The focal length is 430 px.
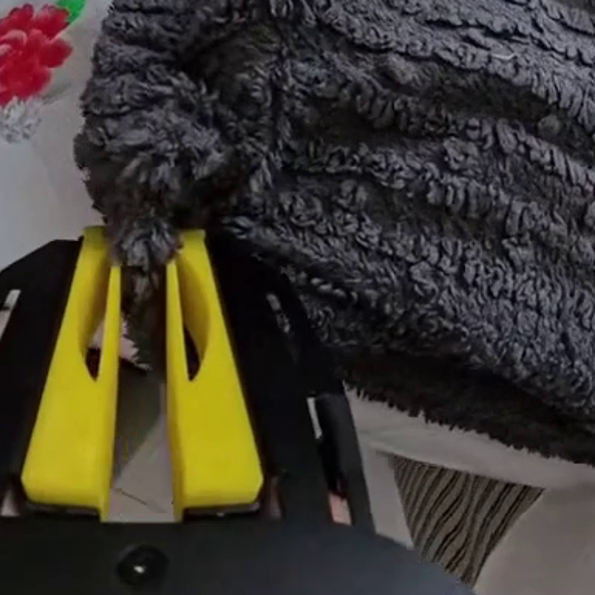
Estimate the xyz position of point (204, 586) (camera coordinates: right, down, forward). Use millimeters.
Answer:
(-9, 38, 49)

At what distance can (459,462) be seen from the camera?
0.197 metres

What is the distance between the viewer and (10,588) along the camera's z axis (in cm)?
4.0

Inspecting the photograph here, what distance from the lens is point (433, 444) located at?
190mm

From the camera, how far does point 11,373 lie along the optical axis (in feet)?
0.222

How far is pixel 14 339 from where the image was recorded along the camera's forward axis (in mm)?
73

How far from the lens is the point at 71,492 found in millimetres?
58

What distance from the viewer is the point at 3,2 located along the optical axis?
175mm

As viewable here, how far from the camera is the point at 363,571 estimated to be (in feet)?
0.185

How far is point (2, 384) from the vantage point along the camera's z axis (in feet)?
0.215
